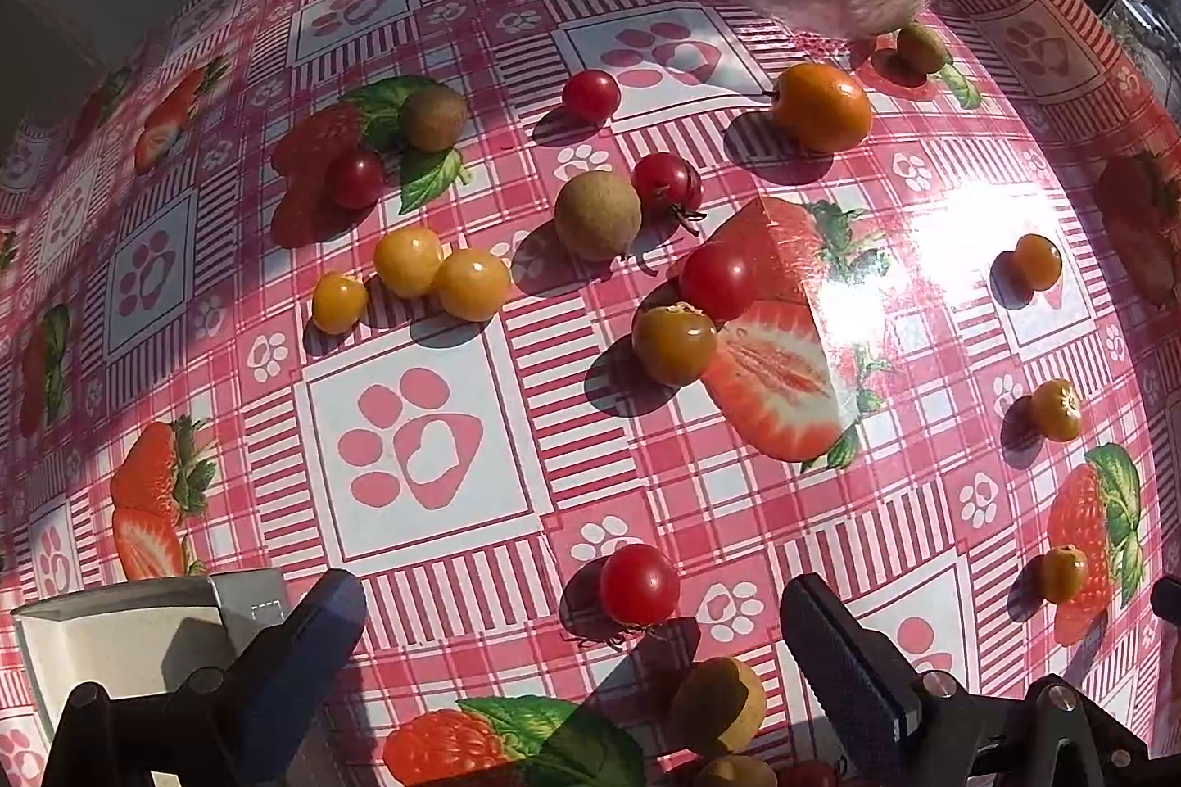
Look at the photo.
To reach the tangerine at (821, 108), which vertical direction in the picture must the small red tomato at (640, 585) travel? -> Up.
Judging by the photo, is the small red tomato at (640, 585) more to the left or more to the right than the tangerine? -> Left.
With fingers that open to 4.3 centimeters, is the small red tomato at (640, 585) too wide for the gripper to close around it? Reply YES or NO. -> NO.
